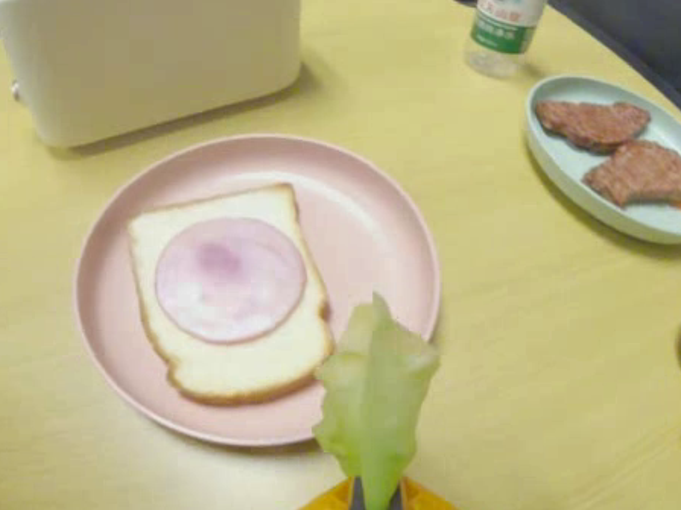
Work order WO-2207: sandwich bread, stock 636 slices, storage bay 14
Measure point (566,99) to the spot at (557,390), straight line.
12.1 inches
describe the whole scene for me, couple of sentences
A gripper is holding a piece of green lettuce over a yellowish table, next to a pink plate with a slice of bread and ham on it. A pale boxy appliance sits at the upper left, and a bottle and a light-coloured plate with two pieces of browned meat are toward the upper right.
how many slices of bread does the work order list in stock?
The work order lists 636 slices in stock.
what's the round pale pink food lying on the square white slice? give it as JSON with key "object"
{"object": "slice of ham"}
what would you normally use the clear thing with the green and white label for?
Holding drinking water
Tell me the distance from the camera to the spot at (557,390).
10.2 inches
